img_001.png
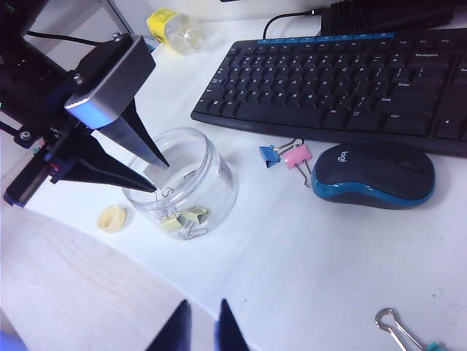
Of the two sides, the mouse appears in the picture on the right.
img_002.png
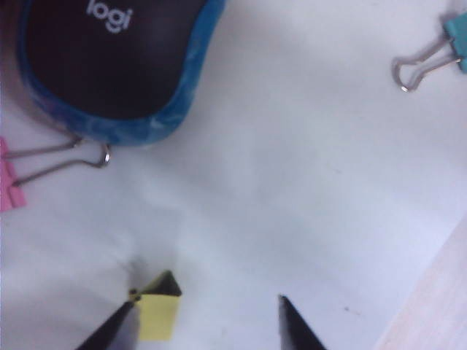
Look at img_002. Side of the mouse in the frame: left.
